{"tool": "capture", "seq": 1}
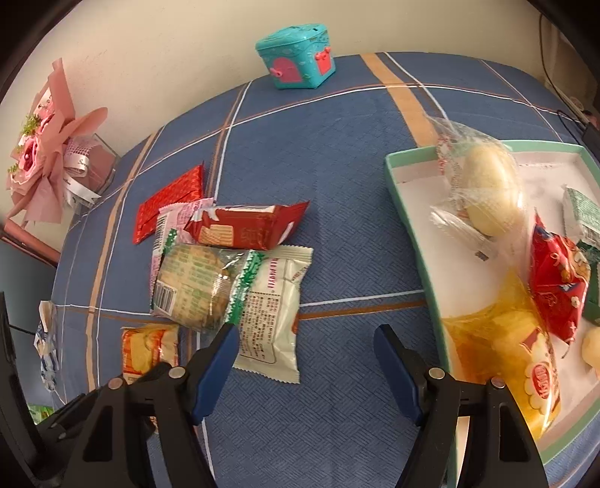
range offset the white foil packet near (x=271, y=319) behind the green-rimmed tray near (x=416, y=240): 0.02 metres
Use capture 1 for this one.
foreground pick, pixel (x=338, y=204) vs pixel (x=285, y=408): Pixel (x=285, y=408)
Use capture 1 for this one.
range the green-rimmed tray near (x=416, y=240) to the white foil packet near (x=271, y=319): 0.09 metres
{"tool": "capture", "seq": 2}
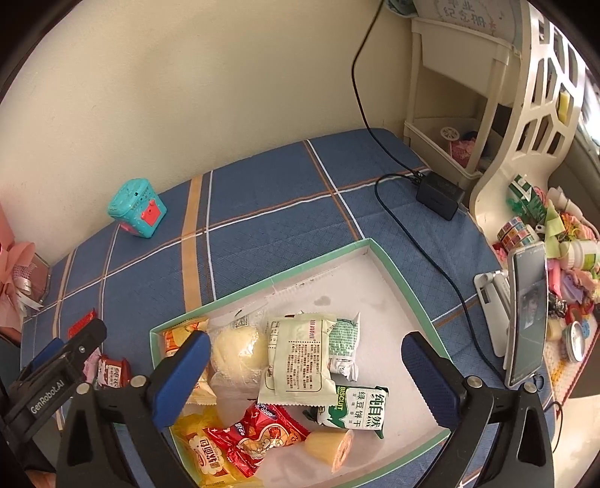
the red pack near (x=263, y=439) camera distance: 0.15 metres
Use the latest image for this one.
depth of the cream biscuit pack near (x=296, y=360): 0.18 metres
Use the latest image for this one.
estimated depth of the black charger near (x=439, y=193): 0.27 metres
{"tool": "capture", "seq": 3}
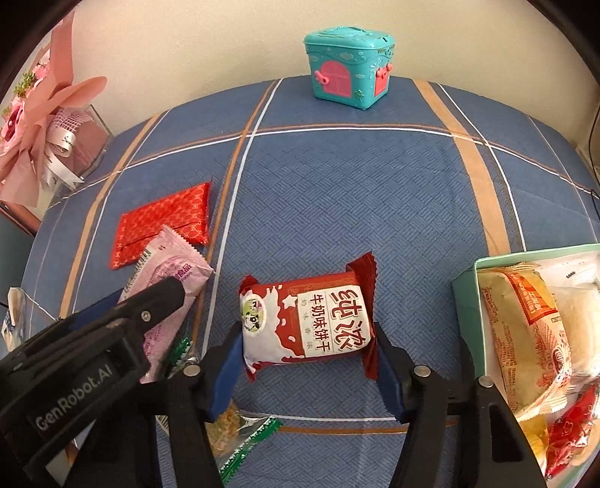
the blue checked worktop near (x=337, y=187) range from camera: 0.16 metres
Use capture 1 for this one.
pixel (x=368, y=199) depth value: 0.16 metres
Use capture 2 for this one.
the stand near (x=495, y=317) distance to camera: 0.21 metres
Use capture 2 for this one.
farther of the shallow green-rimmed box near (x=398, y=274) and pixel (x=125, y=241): Pixel (x=125, y=241)
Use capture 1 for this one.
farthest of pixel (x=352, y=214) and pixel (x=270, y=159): Pixel (x=270, y=159)
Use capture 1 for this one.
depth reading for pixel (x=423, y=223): 0.14 metres
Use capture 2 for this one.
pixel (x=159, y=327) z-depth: 0.23 metres
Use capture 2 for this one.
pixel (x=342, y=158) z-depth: 0.37 metres
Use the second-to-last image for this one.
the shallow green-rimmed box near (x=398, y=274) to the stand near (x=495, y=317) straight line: 0.15 metres
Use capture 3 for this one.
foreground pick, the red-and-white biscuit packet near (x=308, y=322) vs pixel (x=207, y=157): The red-and-white biscuit packet near (x=308, y=322)
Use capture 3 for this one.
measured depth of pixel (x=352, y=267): 0.11 metres
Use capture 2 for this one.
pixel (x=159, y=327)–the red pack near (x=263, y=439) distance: 0.17 metres
